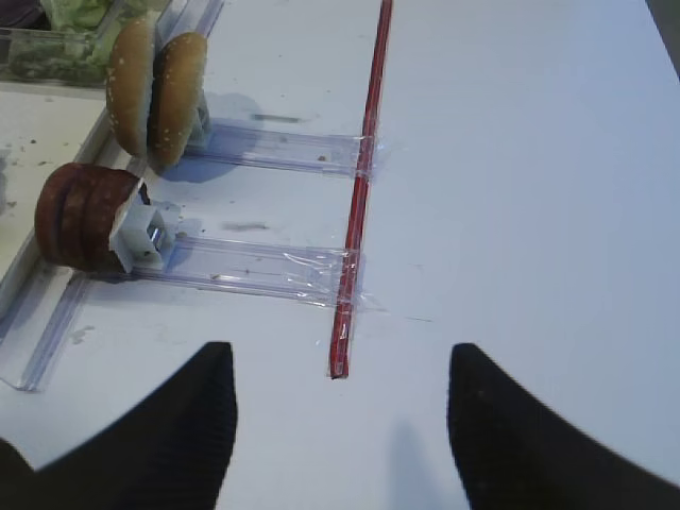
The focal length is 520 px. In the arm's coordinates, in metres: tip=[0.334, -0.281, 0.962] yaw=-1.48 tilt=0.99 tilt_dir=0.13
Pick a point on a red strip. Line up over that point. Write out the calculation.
Red strip: pixel (361, 181)
Where the gripper would land: (356, 502)
Gap right in the picture ≈ 0.007 m
Gap up in the picture ≈ 0.213 m
Picture right, in the arm's axes = (cos(yaw), sin(yaw)) = (cos(-1.48), sin(-1.48)) = (0.091, -0.996)
Picture up, in the arm's axes = (-sin(yaw), cos(yaw)) = (0.996, 0.091)
Move = gap right × picture right + gap up × picture up = 0.007 × (0.091, -0.996) + 0.213 × (0.996, 0.091) = (0.213, 0.012) m
Target = tip + move = (0.334, -0.281) + (0.213, 0.012) = (0.547, -0.269) m
Length of the move = √(0.213² + 0.012²) = 0.213 m
Lined up already (within 0.02 m)? 0.213 ≥ 0.02, so no
